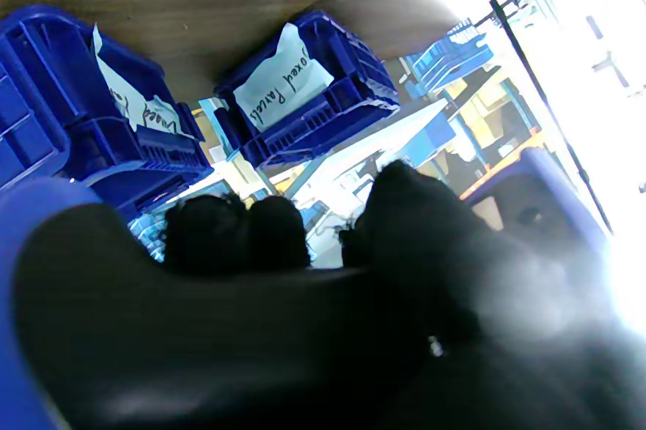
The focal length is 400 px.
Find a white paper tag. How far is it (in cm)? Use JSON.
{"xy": [289, 80], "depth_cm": 54.0}
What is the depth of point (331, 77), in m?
0.515
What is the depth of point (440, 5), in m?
0.808
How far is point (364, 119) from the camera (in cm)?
75.7
